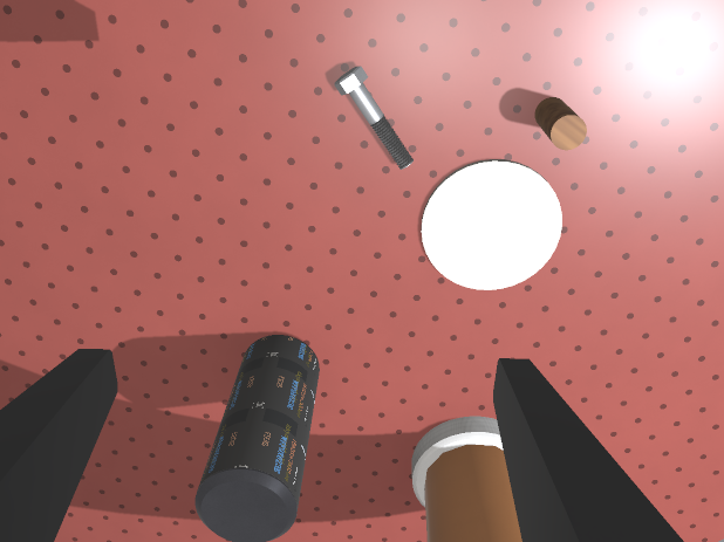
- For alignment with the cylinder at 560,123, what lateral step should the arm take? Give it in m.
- Right 0.111 m
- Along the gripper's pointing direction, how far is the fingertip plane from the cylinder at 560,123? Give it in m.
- 0.219 m
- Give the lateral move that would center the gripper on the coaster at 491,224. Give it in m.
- Right 0.089 m
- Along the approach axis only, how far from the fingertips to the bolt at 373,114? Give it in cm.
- 25.1 cm
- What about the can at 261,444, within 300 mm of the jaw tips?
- Yes
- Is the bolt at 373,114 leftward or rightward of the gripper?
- Right
